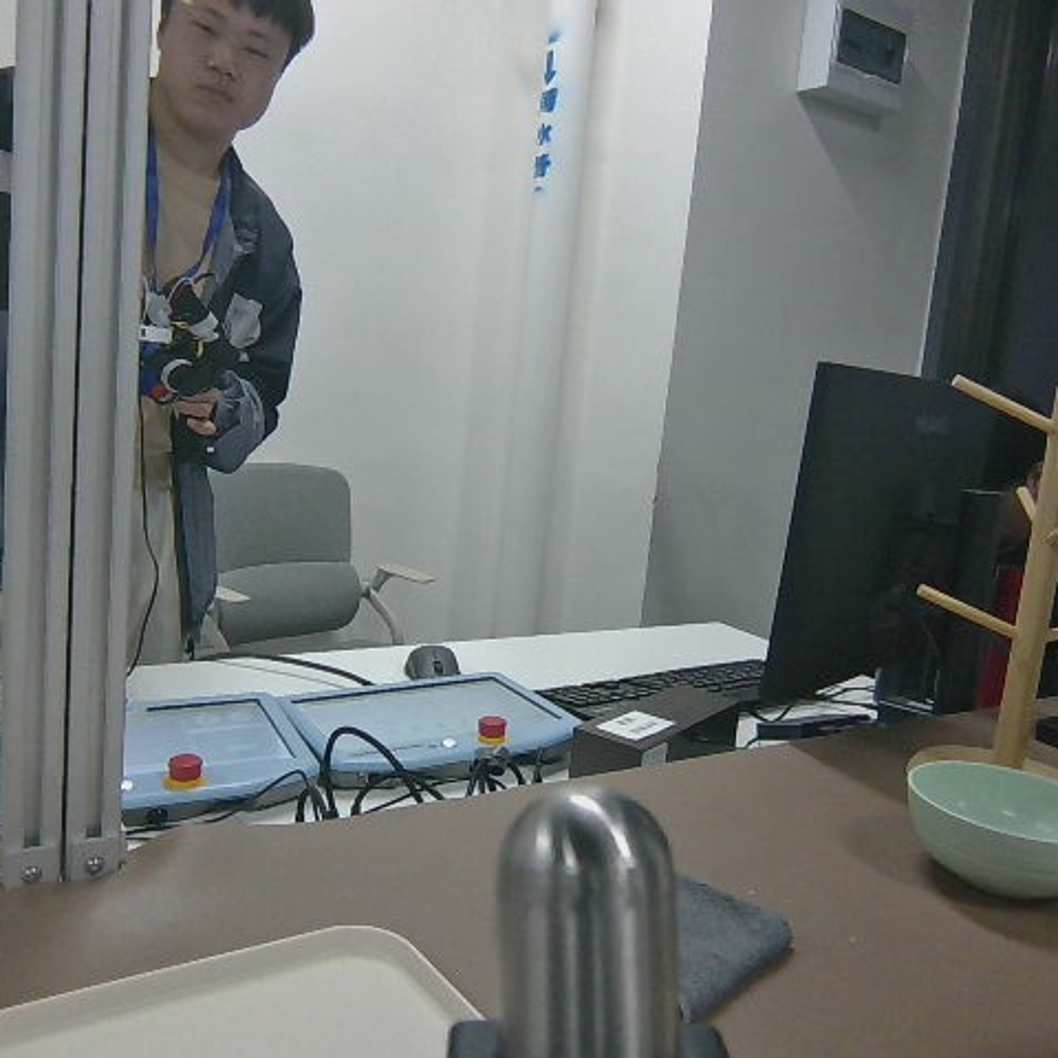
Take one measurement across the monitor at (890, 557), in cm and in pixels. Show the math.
Physical size ≈ 31.8 cm
Endpoints: (871, 673), (920, 377)
Size in pixels = √((920 − 871)² + (673 − 377)²) = 300 px
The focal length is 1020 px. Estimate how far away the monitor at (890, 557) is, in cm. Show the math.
Distance = focal length × physical size / size in pixels = 1020 × 31.8 / 300 = 108.1 cm
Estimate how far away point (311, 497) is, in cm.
261.1
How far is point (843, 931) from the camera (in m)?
0.61
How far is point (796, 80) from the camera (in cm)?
244.3
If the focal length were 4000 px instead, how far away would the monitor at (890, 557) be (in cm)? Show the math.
Distance = focal length × physical size / size in pixels = 4000 × 31.8 / 300 = 424.0 cm
